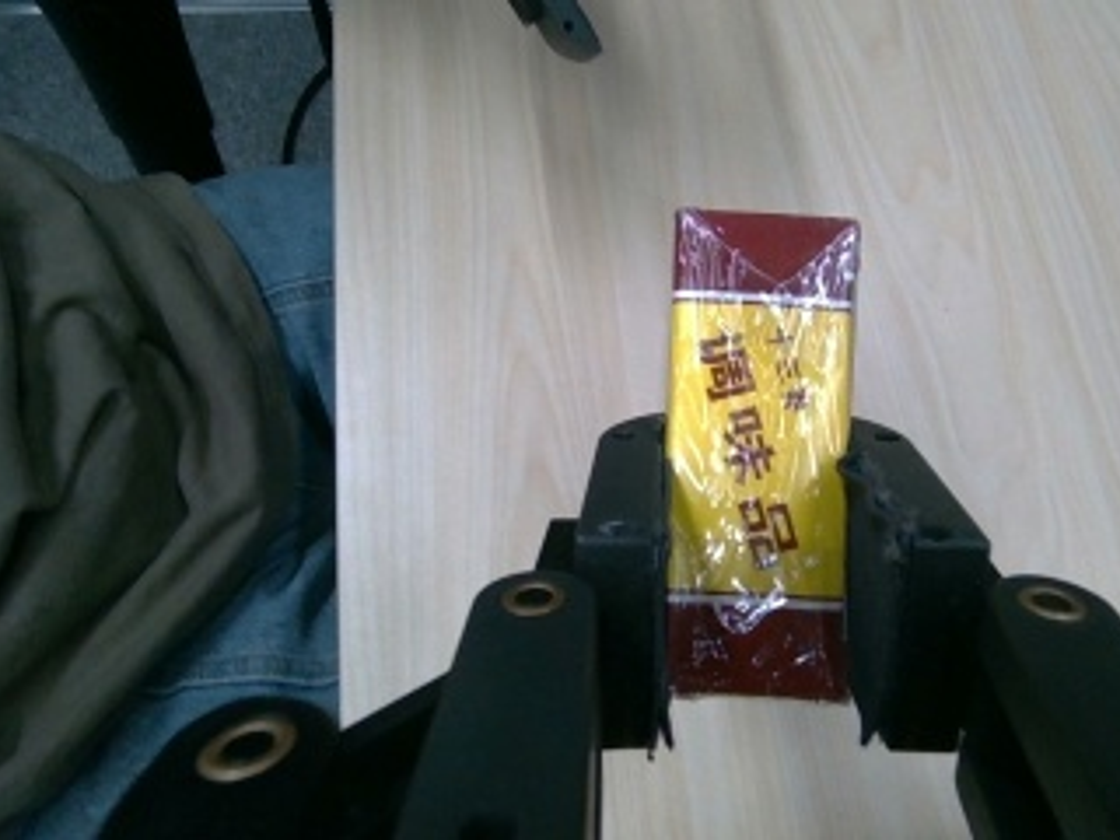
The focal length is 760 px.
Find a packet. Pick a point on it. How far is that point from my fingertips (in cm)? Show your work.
Where the fingertips would meet: at (731, 464), depth ≈ 11.2 cm
Packet: at (768, 267), depth ≈ 9.7 cm
Ahead = object depth - fingertip depth = 9.7 - 11.2 = -1.5 cm
Right of the fingertips ≈ 0.4 cm
Down from the fingertips ≈ -2.6 cm
Distance = √(ahead² + right² + down²) = √((-1.5)² + 0.4² + (-2.6)²) = 3.0 cm
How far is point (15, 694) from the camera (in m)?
0.286
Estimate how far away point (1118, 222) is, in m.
0.332
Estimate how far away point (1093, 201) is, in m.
0.335
